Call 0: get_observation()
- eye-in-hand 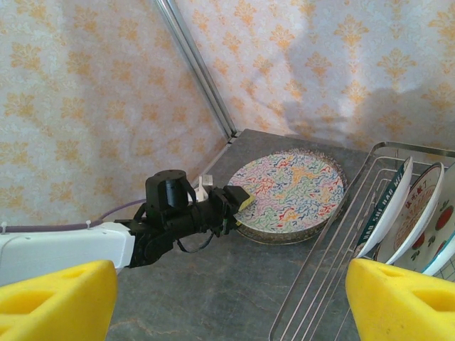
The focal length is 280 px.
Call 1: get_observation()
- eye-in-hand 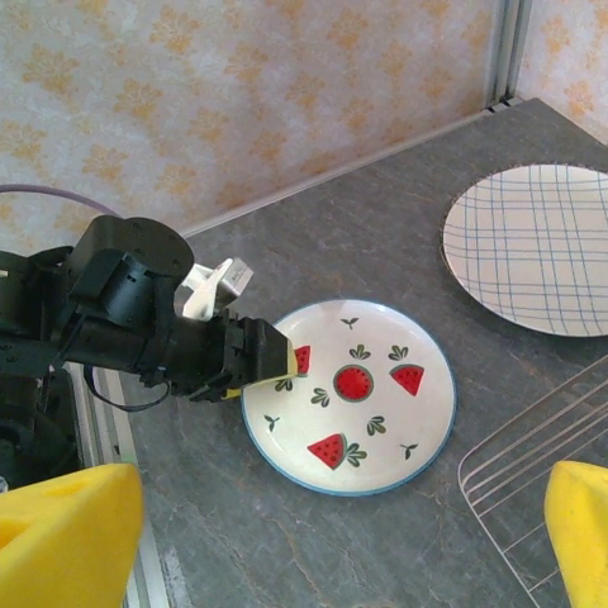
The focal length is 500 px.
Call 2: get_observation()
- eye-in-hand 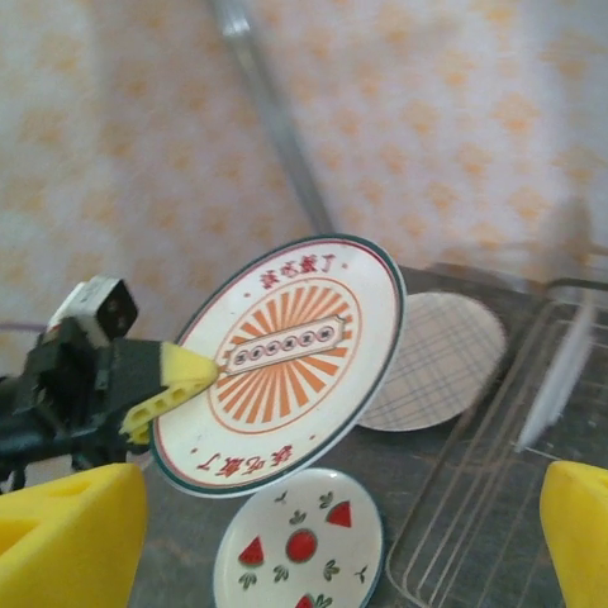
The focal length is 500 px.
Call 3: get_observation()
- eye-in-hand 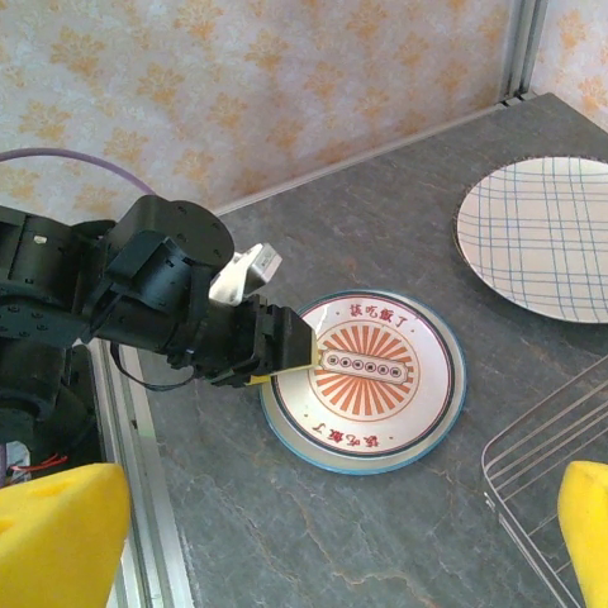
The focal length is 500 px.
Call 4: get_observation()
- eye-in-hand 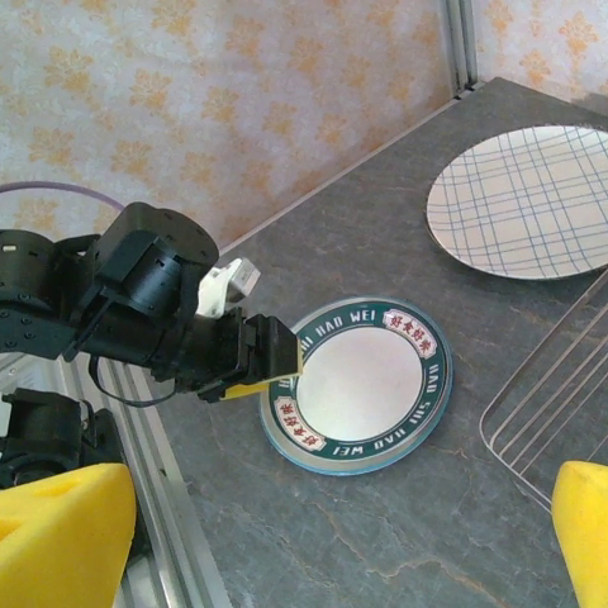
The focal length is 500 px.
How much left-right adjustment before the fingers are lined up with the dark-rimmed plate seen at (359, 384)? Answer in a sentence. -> Compared with the fingertips, the dark-rimmed plate seen at (359, 384) sits off to the side by 1.7 cm right.
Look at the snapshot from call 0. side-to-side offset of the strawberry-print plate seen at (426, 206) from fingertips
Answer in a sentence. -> Measured left/right from the fingertips, the strawberry-print plate seen at (426, 206) sits 23.3 cm right.
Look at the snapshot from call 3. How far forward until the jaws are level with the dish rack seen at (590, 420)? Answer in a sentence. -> Looking down the gripper's axis, the fingertips are behind the dish rack seen at (590, 420) by 29.8 cm.
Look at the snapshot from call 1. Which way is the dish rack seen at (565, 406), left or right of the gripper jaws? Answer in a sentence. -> To reach the dish rack seen at (565, 406), the hand has to go right.
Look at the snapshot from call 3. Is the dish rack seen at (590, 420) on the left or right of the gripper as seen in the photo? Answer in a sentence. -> The dish rack seen at (590, 420) is positioned to the gripper's right.
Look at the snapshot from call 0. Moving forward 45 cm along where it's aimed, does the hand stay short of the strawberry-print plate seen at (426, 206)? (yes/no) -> no
